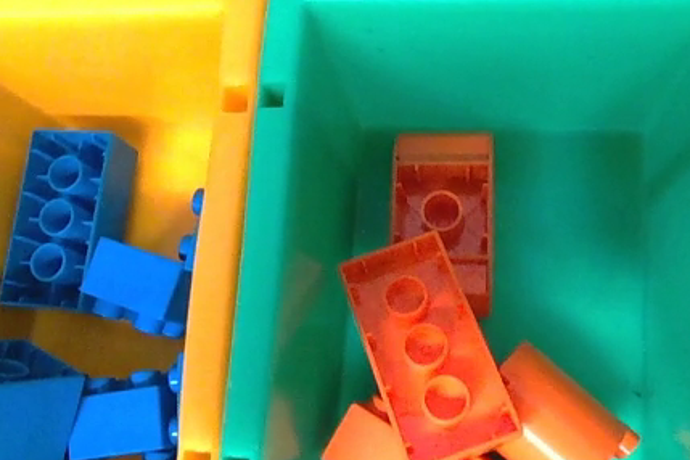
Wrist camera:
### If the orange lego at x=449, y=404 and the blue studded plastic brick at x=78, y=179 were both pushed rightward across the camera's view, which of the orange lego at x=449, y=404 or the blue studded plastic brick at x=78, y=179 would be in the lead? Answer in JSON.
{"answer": "the orange lego"}

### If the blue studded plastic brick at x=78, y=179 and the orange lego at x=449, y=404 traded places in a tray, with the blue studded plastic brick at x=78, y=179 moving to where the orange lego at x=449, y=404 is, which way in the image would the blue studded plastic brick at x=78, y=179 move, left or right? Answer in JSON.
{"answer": "right"}

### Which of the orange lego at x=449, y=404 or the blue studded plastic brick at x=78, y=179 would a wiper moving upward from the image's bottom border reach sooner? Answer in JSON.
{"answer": "the orange lego"}

